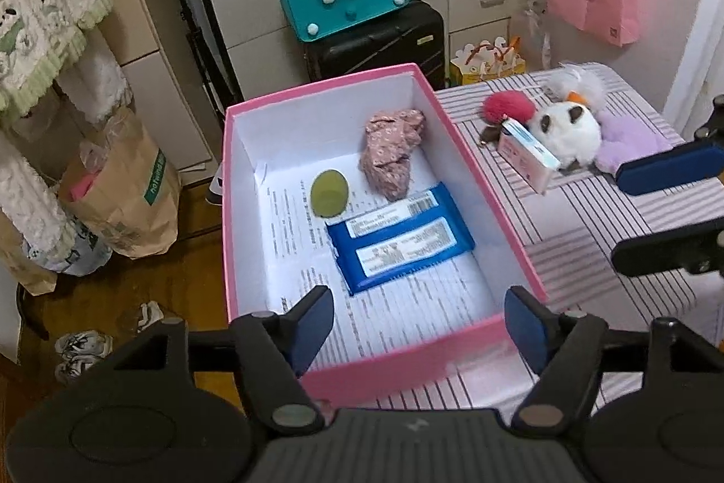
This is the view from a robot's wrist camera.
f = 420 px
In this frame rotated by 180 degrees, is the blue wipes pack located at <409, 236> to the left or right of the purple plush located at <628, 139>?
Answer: Right.
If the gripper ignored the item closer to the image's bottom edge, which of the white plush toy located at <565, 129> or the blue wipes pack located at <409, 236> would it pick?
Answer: The white plush toy.
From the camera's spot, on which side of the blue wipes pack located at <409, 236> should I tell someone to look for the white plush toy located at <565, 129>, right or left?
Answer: Right.
